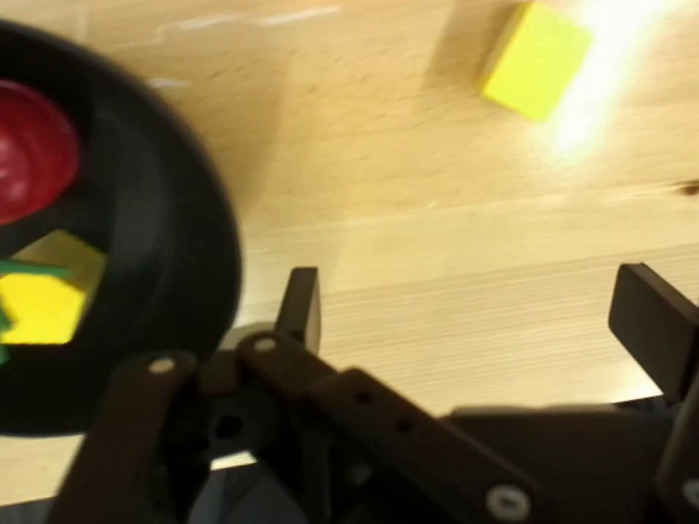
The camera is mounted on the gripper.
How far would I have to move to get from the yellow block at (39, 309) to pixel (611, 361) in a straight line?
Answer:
12.9 in.
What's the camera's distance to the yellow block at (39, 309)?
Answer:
9.4 in.
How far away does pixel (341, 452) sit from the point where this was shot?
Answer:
4.0 in.
